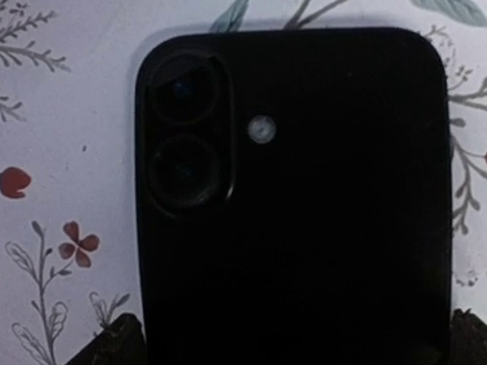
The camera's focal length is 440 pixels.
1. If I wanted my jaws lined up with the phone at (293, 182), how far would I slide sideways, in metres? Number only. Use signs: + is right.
-0.001
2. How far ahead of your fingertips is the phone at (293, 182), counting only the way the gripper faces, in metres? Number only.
0.017
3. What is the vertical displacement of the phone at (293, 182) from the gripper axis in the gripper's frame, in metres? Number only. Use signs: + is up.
0.034
